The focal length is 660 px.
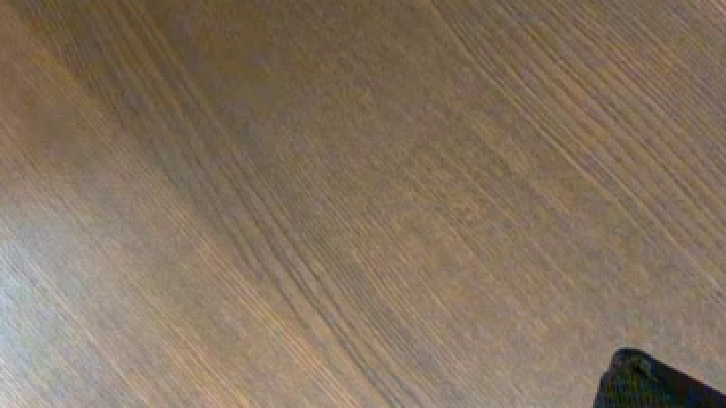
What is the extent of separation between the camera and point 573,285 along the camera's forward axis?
0.371m

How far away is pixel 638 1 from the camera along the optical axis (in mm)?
362

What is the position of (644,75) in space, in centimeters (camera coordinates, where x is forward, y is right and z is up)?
(36.4, 14.9, 6.9)

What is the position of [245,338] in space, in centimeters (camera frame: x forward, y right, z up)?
(37.9, -6.8, -7.7)

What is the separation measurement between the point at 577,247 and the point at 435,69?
0.401 ft

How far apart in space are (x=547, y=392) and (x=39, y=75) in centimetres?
34.4

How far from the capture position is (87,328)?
1.255 feet

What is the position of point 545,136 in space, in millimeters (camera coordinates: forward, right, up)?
(367, 97, 37)

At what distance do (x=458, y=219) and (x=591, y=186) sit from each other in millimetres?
72

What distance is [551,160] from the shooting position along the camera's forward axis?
36.8 centimetres

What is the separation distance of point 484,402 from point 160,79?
0.846ft

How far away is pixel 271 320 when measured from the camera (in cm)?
37.8

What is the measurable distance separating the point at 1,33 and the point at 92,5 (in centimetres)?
6.2

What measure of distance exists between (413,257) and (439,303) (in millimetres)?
29

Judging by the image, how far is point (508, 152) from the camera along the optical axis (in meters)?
0.368

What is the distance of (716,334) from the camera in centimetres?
37.0

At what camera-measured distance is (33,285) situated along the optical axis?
382mm

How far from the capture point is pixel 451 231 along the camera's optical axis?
37.1 cm
